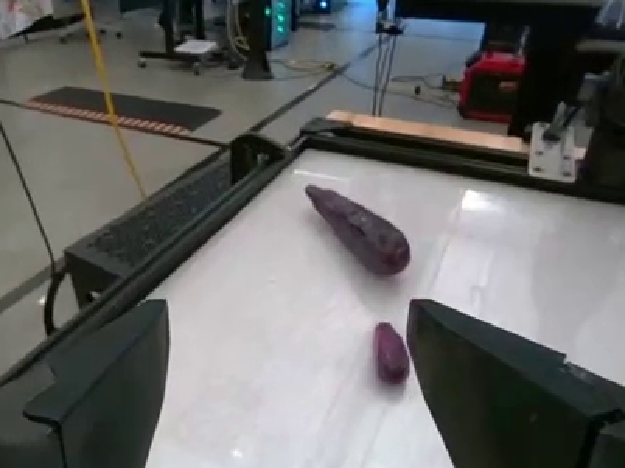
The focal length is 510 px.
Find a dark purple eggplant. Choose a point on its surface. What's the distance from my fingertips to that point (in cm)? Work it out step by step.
Where the fingertips would meet: pixel (290, 331), depth ~ 11.0 cm
Dark purple eggplant: pixel (369, 235), depth ~ 46.0 cm
Forward = object depth - fingertip depth = 46.0 - 11.0 = 35.0 cm
Right of the fingertips ~ 10.4 cm
Down from the fingertips ~ -2.6 cm
Distance = sqrt(forward**2 + right**2 + down**2) = sqrt(35.0**2 + 10.4**2 + (-2.6)**2) = 36.6 cm
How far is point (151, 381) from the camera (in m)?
0.091
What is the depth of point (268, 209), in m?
0.572
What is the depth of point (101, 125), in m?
3.297
